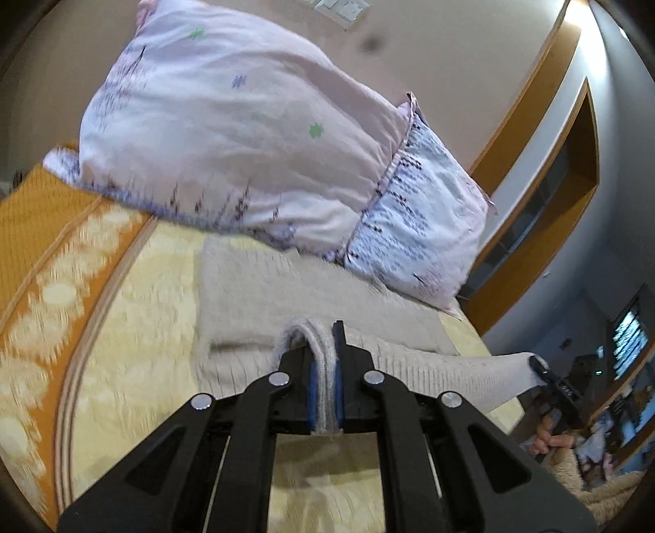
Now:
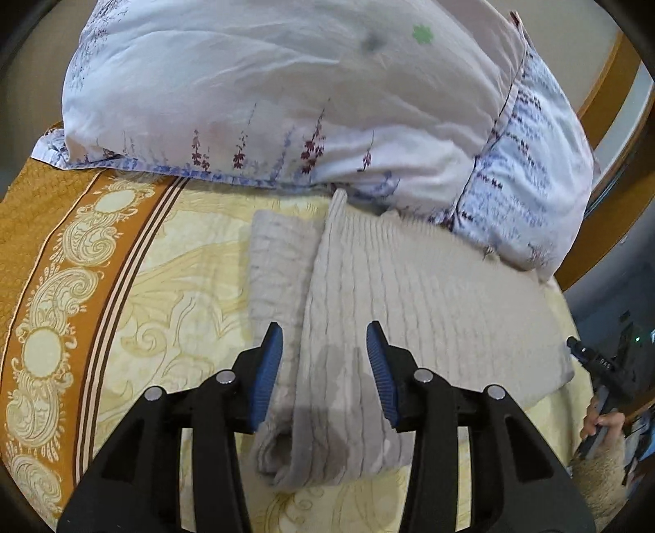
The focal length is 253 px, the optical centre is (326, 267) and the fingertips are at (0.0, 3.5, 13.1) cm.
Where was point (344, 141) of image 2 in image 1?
[262, 200]
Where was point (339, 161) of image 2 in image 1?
[258, 213]
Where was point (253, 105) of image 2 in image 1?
[211, 174]
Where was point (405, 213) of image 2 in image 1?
[303, 251]
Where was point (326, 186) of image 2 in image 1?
[249, 230]
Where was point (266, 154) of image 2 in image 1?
[215, 205]
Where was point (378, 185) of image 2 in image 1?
[283, 231]
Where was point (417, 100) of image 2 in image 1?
[311, 173]
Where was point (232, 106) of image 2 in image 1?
[200, 172]
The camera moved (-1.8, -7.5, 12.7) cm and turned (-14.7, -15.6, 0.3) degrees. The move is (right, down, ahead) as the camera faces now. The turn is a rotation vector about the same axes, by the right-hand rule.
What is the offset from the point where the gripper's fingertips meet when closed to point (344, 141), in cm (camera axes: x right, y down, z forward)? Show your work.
Match in image 1: (262, 200)
Lens distortion: too large to triangulate
Estimated depth ~ 21.6 cm
Right of the camera ~ 1.7 cm
Down from the camera ~ -11.8 cm
From the fingertips = (right, down, depth) - fingertips = (1.7, -11.8, 21.6) - (0.0, 3.5, 13.1) = (1.7, -15.3, 8.5) cm
Is that point where the fingertips would close? no
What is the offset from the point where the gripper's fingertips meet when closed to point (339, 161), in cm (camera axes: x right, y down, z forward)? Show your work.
Match in image 1: (258, 213)
Lens distortion: too large to triangulate
Estimated depth ~ 22.9 cm
Right of the camera ~ 1.3 cm
Down from the camera ~ -10.2 cm
From the fingertips = (right, down, depth) - fingertips = (1.3, -10.2, 22.9) - (0.0, 3.5, 13.1) = (1.3, -13.7, 9.8) cm
Is that point where the fingertips would close? no
